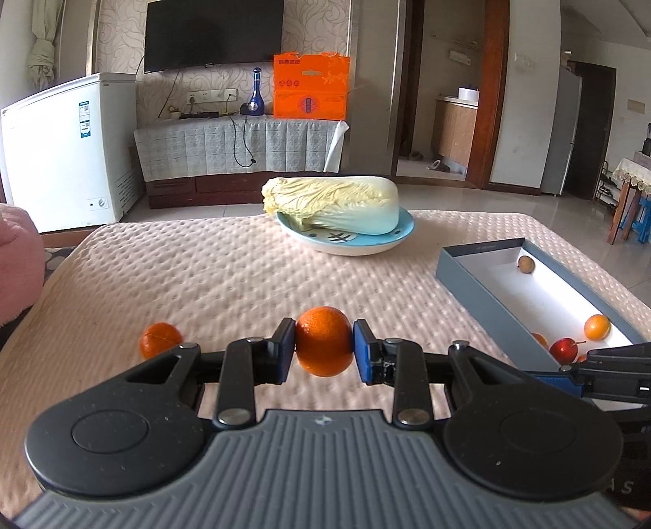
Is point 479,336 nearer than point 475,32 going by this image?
Yes

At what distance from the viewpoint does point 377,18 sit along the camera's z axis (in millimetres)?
1637

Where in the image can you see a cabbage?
(332,204)

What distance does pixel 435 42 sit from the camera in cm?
276.8

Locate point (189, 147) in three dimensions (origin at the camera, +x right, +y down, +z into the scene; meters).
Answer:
(-0.769, -0.614, 1.533)

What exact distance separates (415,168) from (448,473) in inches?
123.26

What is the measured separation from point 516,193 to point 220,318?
126.13 inches

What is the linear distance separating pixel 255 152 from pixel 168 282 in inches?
56.88

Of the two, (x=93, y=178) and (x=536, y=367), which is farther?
(x=93, y=178)

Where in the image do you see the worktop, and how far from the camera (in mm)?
(228,269), 362 mm

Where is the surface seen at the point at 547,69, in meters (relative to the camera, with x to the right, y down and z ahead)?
(2.196, -1.825, 1.941)

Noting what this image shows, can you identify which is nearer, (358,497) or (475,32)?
(358,497)

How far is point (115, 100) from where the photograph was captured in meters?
1.248

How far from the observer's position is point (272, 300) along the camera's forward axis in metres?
0.319

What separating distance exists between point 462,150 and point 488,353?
3.169 meters

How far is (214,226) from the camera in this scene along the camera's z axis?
459mm

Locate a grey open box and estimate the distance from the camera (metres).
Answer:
(476, 265), 0.378 metres

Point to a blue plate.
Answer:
[400,235]

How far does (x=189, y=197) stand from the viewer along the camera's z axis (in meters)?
1.678

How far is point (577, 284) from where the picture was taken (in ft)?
0.986

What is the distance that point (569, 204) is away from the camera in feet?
8.737
